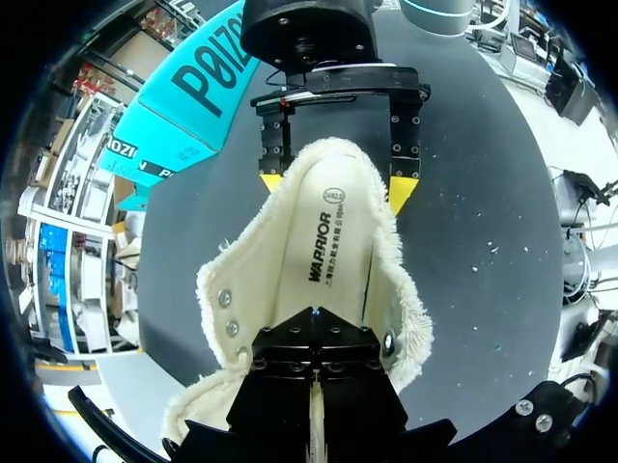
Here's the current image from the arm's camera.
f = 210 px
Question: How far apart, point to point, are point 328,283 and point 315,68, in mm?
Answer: 148

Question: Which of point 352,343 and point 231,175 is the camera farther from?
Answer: point 231,175

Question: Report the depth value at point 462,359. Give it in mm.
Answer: 111

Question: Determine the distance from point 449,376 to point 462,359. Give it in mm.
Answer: 18

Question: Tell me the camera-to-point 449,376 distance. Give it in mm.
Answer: 111

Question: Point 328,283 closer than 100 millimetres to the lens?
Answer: No

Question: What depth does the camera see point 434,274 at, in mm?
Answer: 135

